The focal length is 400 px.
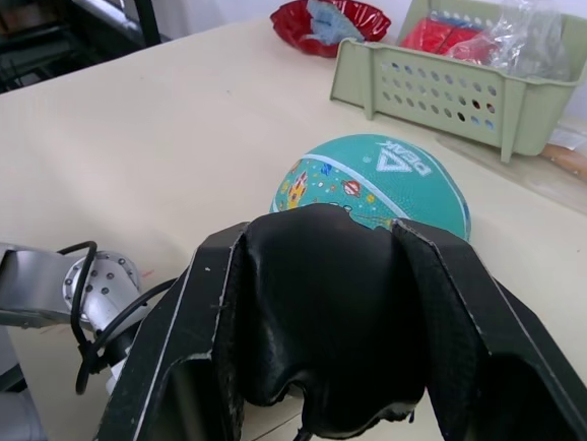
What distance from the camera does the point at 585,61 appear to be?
47.0 centimetres

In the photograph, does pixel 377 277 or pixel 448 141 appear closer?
pixel 377 277

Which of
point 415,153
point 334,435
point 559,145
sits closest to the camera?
point 334,435

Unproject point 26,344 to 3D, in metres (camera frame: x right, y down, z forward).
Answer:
(-0.248, 0.115, 0.359)

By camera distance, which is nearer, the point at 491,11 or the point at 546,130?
the point at 546,130

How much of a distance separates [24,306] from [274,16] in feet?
2.271

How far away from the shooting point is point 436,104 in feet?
1.759

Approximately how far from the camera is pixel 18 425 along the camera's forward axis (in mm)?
457

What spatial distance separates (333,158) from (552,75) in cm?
36.6

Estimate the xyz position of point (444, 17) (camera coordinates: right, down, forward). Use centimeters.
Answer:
(25.4, -34.2, 65.8)

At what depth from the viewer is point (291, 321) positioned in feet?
0.230

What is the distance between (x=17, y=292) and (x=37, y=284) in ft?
0.045

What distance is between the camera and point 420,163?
0.977 ft

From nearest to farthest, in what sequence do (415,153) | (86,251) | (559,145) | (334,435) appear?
1. (334,435)
2. (415,153)
3. (86,251)
4. (559,145)

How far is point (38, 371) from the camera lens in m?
0.344

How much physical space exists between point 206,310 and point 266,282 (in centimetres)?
1.5

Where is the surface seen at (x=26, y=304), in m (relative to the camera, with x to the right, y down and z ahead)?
(-0.205, 0.065, 0.297)

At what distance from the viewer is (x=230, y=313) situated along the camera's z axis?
0.066 metres

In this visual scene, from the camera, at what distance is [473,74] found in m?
0.489

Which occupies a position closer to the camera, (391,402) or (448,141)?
(391,402)

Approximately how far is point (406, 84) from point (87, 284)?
0.461 metres

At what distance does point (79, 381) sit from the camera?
11.47 inches

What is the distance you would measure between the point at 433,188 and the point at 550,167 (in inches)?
12.98
